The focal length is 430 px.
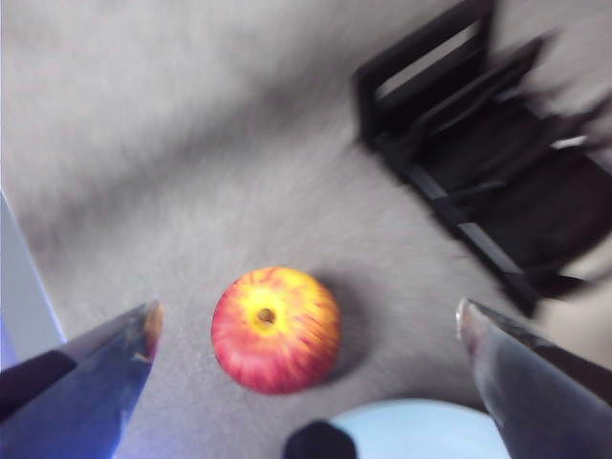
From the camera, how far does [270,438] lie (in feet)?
0.844

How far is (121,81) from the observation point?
0.387 meters

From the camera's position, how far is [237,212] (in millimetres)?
321

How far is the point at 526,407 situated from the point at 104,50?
449 millimetres

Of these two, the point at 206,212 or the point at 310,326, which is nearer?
the point at 310,326

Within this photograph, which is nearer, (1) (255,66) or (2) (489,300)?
(2) (489,300)

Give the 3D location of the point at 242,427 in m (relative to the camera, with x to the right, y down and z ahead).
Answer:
(-0.043, 0.121, 0.262)

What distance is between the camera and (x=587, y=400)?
6.4cm

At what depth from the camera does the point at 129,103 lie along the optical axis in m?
0.376

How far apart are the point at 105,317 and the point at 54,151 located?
0.528 ft

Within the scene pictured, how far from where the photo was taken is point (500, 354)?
90 millimetres

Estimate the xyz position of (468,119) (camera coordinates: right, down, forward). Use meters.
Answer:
(0.107, -0.076, 0.301)

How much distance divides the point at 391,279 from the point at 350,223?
0.050 m

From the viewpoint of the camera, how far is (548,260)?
0.268 metres

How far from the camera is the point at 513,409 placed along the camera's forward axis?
0.083 m

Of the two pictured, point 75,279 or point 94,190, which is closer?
point 75,279

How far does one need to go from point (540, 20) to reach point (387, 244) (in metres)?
0.233

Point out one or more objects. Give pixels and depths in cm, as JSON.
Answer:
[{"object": "apple", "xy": [275, 328], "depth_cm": 22.1}]
